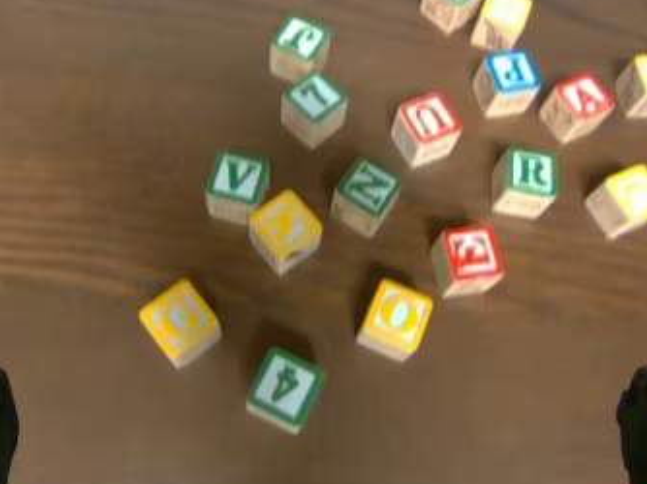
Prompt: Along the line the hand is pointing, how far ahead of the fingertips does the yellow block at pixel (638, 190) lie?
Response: roughly 0.261 m

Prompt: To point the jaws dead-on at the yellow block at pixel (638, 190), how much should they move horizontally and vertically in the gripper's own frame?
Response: right 0.193 m, down 0.097 m

